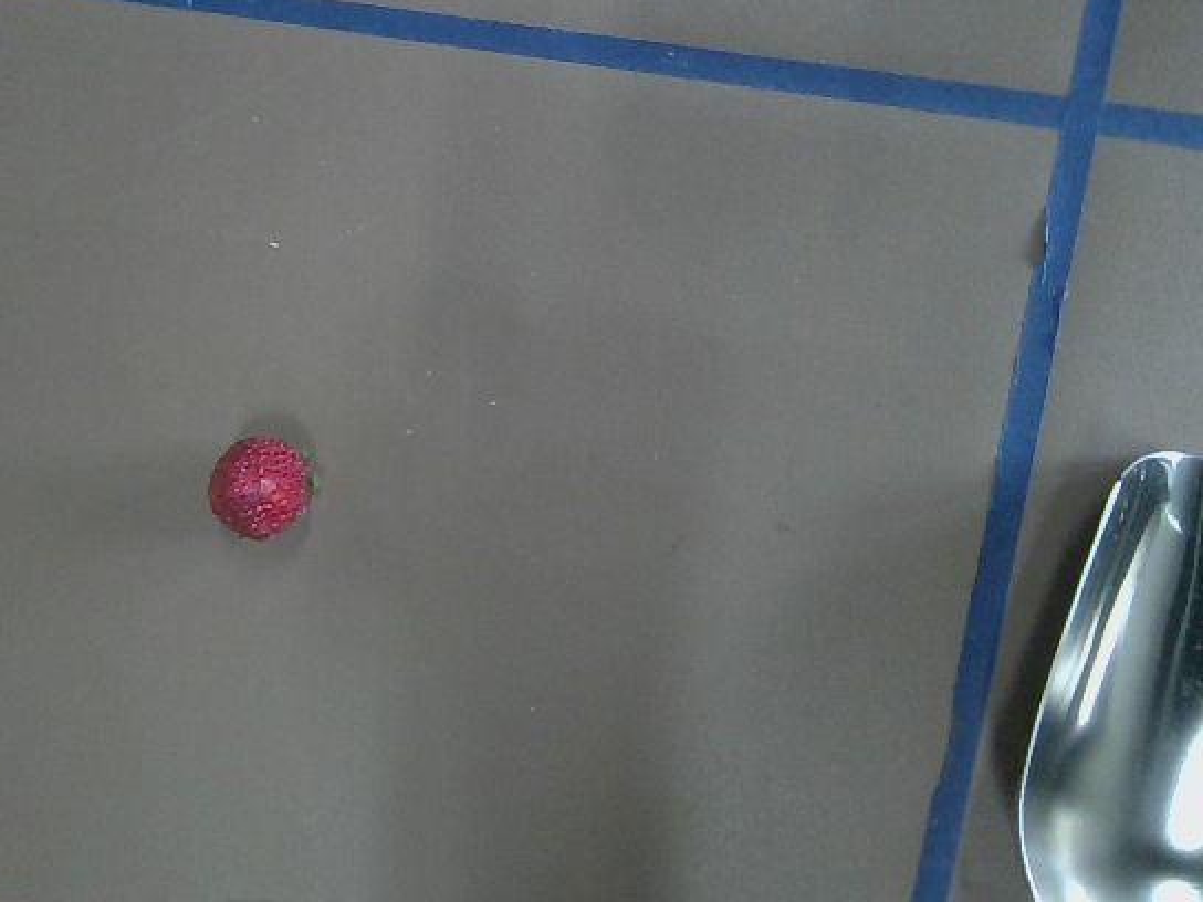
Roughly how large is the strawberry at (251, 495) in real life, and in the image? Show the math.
Physical size: about 3.0 cm
Endpoints: (224, 522), (295, 452)
Apparent size = sqrt((295 - 224)^2 + (522 - 452)^2) = 100 px
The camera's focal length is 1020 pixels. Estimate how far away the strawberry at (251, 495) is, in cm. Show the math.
Distance from the camera = focal length * physical size / apparent size = 1020 * 3.0 / 100 = 30.6 cm
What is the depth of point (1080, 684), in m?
0.286
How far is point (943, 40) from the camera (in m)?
0.308
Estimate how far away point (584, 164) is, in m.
0.324
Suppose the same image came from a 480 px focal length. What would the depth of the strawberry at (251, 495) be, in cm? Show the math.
Distance from the camera = focal length * physical size / apparent size = 480 * 3.0 / 100 = 14.4 cm
